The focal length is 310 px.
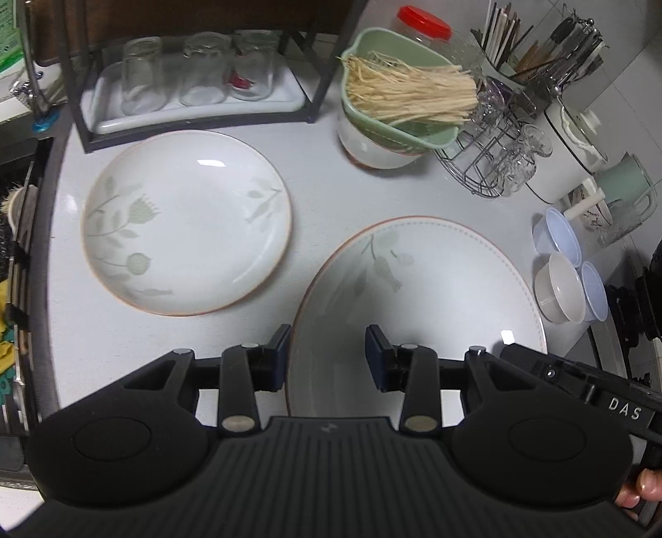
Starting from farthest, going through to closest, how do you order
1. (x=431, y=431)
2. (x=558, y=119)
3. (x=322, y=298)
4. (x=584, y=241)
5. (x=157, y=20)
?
(x=584, y=241), (x=558, y=119), (x=157, y=20), (x=322, y=298), (x=431, y=431)

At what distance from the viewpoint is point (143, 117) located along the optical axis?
0.270 m

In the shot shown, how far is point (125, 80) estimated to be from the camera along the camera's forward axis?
0.838 feet

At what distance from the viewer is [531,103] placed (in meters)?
0.583

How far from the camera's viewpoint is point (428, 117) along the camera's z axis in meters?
0.300

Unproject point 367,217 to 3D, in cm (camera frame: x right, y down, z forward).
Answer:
(4.1, -4.7, 34.4)

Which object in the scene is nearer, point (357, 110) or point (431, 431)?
point (431, 431)

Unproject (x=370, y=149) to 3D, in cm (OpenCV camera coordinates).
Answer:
(4.3, -11.7, 31.3)

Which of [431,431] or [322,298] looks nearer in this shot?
[431,431]

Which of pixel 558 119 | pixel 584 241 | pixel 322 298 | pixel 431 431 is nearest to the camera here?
pixel 431 431

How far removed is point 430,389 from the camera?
75 mm

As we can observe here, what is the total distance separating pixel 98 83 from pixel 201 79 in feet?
0.491

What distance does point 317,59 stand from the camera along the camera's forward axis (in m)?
0.334

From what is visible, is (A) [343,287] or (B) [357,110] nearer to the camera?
(A) [343,287]

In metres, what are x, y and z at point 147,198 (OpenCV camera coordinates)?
(-0.174, -0.058, 0.253)

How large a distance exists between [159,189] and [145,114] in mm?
103

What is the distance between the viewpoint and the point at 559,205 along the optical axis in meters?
0.582

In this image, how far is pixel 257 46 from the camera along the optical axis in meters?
0.301

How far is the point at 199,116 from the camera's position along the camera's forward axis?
304 millimetres

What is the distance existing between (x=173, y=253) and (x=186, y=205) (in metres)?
0.051

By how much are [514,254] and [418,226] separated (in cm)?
32.1

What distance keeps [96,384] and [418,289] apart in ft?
0.851

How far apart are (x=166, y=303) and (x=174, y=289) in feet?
0.072
